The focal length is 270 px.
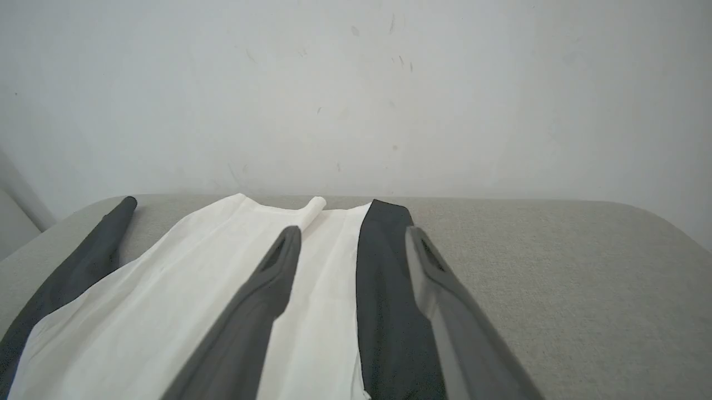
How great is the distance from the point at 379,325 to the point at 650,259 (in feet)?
1.15

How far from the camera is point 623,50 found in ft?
1.38

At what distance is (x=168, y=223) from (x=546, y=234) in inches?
22.21

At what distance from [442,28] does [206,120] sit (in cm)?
50.9

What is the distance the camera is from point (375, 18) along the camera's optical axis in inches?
17.72

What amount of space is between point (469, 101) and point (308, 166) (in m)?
0.36

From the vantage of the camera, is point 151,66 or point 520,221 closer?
point 520,221

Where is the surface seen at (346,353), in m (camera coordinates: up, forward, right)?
(-0.133, 0.236, -0.007)

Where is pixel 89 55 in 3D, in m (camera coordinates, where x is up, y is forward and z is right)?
(0.302, 0.551, -0.556)

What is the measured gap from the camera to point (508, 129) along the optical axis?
0.52 meters

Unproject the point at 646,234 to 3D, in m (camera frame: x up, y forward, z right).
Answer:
(-0.050, 0.363, 0.405)

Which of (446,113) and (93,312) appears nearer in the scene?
(93,312)

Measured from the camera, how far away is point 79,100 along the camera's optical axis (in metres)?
0.62

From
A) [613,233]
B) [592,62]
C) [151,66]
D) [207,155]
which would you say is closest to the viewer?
[613,233]

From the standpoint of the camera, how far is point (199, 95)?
0.57m

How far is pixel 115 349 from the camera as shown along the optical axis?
0.26 m

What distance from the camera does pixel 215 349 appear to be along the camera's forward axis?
6.1cm

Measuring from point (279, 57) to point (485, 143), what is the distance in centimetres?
43.1

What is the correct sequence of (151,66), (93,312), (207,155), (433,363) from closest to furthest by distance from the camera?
(433,363), (93,312), (151,66), (207,155)

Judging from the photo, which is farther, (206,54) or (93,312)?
(206,54)

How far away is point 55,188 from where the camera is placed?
2.653ft

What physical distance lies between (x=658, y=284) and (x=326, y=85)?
1.807 ft

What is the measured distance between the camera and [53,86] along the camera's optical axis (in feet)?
1.98
